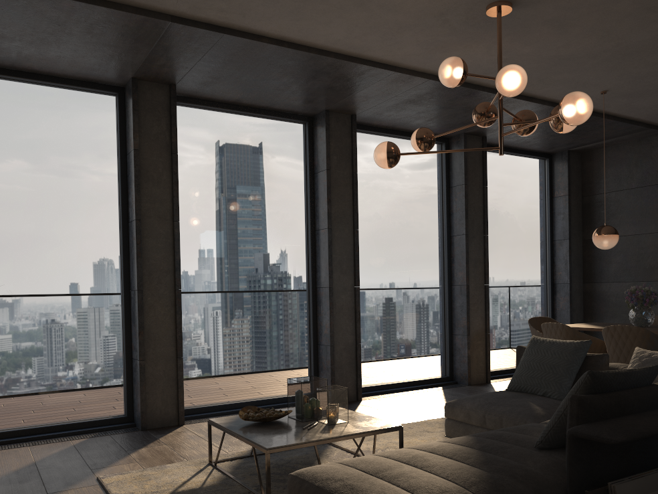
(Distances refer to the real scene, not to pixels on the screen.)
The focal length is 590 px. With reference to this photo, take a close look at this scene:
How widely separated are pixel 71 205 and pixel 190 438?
2.22 m

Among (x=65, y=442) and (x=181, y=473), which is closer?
(x=181, y=473)

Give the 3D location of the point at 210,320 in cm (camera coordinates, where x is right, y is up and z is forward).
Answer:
(-114, -71, 565)

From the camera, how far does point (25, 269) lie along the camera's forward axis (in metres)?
4.87

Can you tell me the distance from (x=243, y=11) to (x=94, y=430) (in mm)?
3524

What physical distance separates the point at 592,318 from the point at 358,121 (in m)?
4.29

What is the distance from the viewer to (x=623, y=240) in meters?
7.72

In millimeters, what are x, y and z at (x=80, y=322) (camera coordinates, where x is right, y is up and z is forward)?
(-2136, -648, 5052)

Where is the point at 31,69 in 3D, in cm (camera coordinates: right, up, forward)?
(-241, 143, 495)

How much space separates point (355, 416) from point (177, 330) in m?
2.04

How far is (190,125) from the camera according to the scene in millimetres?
5717

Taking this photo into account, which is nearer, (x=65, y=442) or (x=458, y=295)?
(x=65, y=442)

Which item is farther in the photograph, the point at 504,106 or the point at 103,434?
the point at 504,106

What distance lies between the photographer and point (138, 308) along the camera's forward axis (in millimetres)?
5021

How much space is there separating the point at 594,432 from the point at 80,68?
4617 millimetres

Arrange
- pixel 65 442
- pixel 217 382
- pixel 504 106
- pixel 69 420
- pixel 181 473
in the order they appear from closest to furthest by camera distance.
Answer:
pixel 181 473, pixel 65 442, pixel 69 420, pixel 217 382, pixel 504 106

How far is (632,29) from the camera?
4542 millimetres

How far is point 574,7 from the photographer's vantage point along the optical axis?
4.19 m

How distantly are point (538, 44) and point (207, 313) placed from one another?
368 cm

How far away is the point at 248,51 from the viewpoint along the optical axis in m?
4.70

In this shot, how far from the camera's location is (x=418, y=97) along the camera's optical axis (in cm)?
584

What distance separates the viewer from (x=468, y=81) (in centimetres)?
559

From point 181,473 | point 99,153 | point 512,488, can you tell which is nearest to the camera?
point 512,488
